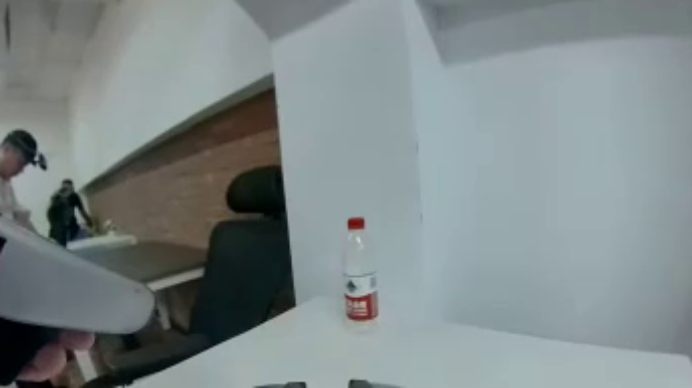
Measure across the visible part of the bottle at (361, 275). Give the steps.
Physical size ≈ 19.7 cm
Edges: (361, 218), (361, 326)
Size in pixels = 326 - 218 = 108 px
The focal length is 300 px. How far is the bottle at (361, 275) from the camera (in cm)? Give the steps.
Depth = focal length · physical size / size in pixels = 300 · 19.7 / 108 = 54.7 cm
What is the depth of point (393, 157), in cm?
58.9
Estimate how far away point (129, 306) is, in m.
0.134
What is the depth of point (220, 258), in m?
1.121
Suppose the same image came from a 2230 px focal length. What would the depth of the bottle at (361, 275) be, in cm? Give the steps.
Depth = focal length · physical size / size in pixels = 2230 · 19.7 / 108 = 406.8 cm
